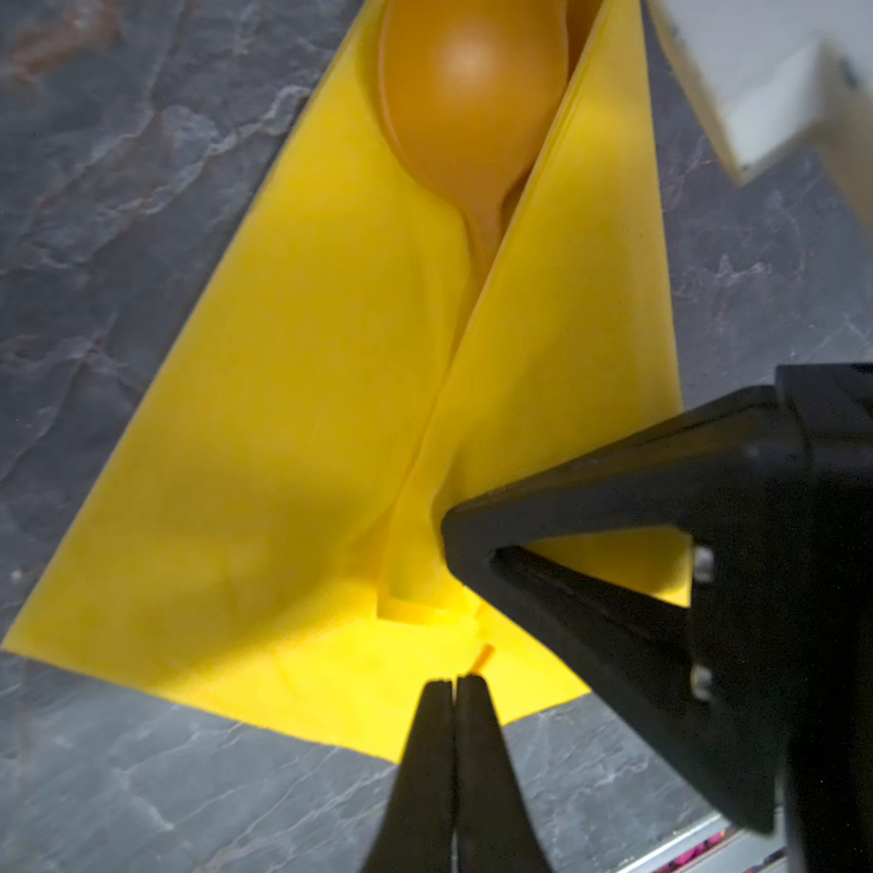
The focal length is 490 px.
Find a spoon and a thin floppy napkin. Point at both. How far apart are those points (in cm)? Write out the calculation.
Spoon: pixel (471, 59), depth ≈ 10.2 cm
Thin floppy napkin: pixel (248, 586), depth ≈ 11.7 cm
Gap in the image plane ≈ 11.9 cm
Depth gap = 11.7 − 10.2 = 1.5 cm
Distance = √(gap in the image plane² + depth gap²) = √(11.9² + 1.5²) = 12.0 cm
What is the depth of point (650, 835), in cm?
18.8
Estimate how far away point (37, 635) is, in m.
0.11
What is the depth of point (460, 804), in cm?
6.5
